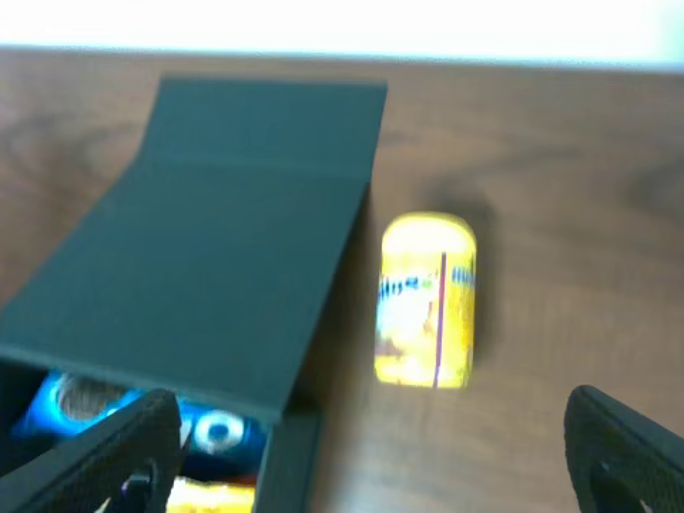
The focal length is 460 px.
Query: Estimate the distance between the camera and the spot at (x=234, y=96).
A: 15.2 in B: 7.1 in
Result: A
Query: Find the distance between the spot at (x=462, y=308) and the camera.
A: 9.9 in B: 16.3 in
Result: A
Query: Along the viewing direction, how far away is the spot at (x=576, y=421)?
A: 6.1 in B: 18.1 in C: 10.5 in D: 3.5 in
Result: D
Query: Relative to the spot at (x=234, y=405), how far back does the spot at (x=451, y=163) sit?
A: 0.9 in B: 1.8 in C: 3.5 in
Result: C
